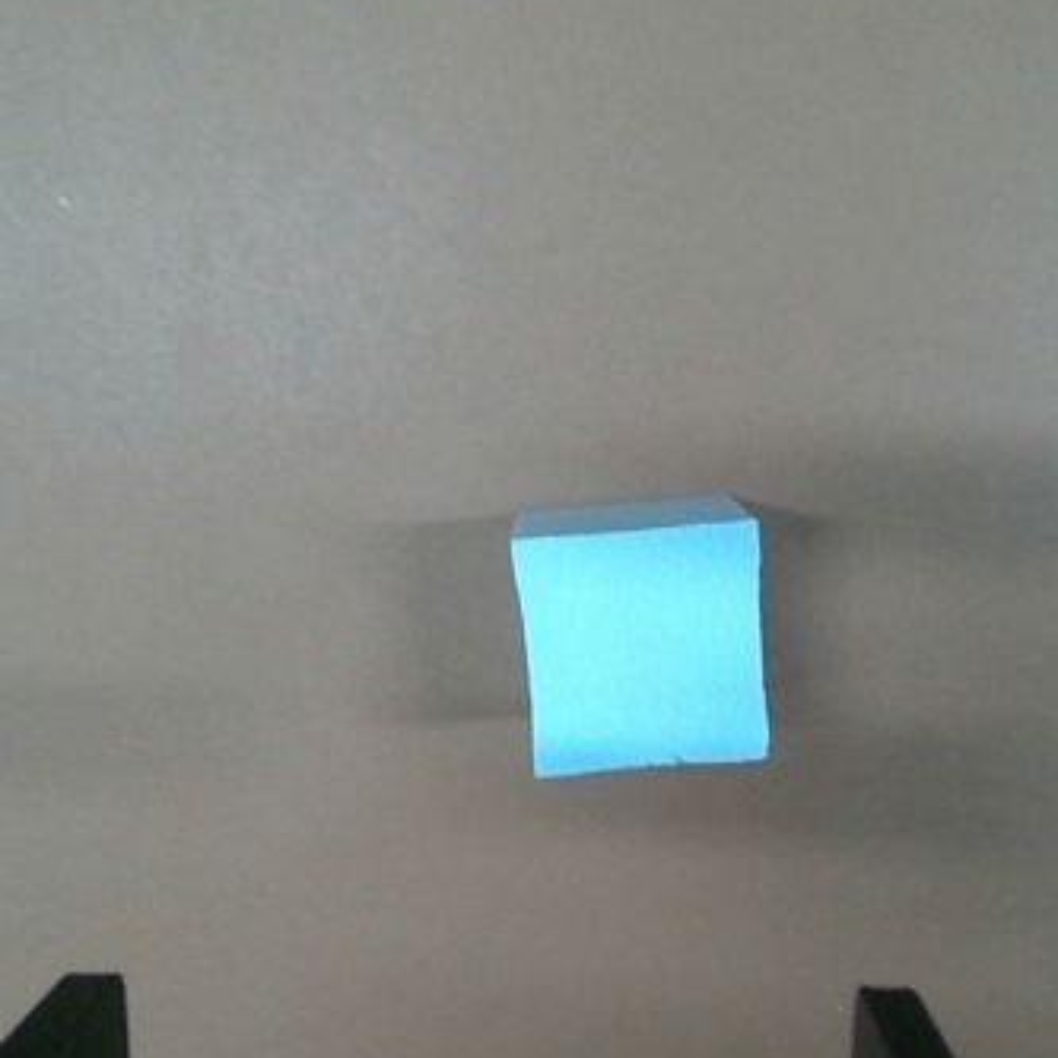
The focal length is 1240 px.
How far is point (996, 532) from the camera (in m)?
0.355
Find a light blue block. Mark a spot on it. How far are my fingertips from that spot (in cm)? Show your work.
Where the fingertips would meet: pixel (491, 1057), depth ≈ 16.4 cm
Light blue block: pixel (640, 595), depth ≈ 29.5 cm
Forward = object depth - fingertip depth = 29.5 - 16.4 = 13.1 cm
Right of the fingertips ≈ 2.7 cm
Down from the fingertips ≈ -6.1 cm
Distance = sqrt(forward^2 + right^2 + down^2) = sqrt(13.1^2 + 2.7^2 + (-6.1)^2) = 14.7 cm
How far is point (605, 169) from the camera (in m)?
0.339
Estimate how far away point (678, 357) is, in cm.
34.7
